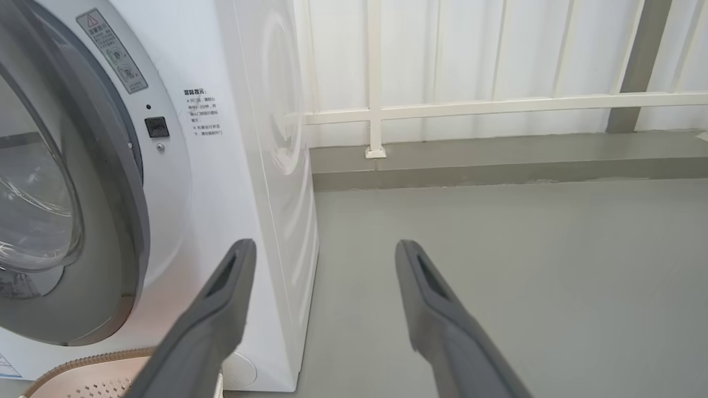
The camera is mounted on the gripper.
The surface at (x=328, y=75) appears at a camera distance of 134 centimetres.
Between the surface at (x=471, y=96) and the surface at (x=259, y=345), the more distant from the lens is the surface at (x=471, y=96).
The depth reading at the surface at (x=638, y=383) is 57 centimetres.
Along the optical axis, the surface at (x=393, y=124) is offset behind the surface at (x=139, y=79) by 109 centimetres.
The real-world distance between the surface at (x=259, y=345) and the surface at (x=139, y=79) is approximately 37 centimetres.
